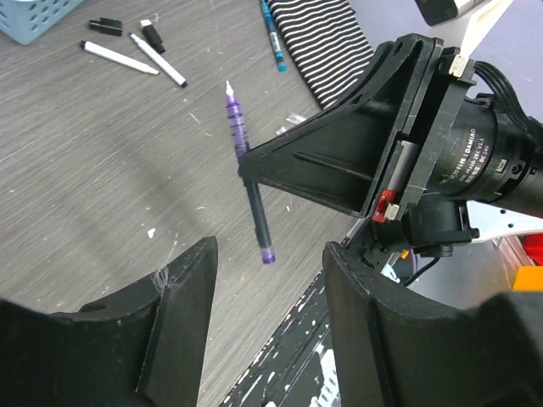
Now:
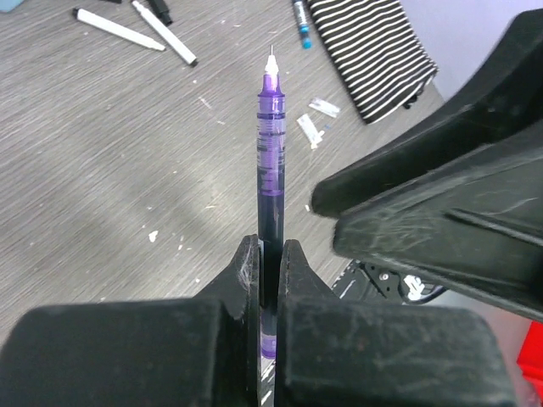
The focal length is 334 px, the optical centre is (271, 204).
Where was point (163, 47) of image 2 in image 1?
[157, 71]
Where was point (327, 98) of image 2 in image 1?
[302, 113]
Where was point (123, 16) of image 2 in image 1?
[123, 46]
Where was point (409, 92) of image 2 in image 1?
hidden
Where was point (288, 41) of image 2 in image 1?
[265, 65]
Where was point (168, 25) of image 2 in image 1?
[161, 54]
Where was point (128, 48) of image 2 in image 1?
[127, 73]
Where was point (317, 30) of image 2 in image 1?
[291, 55]
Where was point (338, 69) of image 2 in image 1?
[310, 88]
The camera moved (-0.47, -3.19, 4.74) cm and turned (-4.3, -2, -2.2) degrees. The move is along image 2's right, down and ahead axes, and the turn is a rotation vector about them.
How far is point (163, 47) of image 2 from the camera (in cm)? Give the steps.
Match in image 1: (157, 71)
Lens distortion: small
With the camera's turn undone = (157, 71) rotated by (4.3, 2, 2.2) degrees = (172, 38)
Parallax in x = 172 - 163 = 9 px, too small to triangulate
Depth ~ 34.0 cm
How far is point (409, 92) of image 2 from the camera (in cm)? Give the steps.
Match in image 1: hidden, so can't triangulate
Depth ~ 49.9 cm
